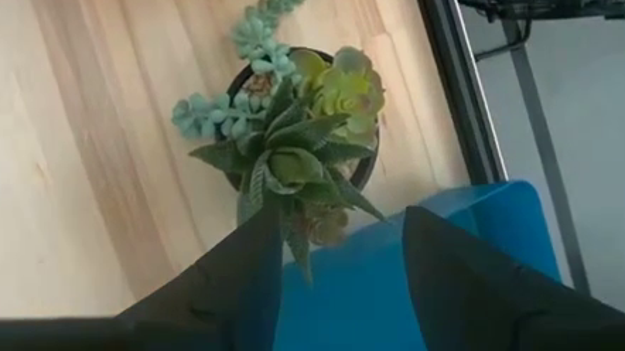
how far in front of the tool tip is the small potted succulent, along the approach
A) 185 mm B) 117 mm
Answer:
B) 117 mm
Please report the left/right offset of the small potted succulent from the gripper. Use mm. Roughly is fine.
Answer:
Left by 18 mm.
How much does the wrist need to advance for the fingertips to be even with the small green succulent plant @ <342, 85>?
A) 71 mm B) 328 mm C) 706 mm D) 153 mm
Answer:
D) 153 mm
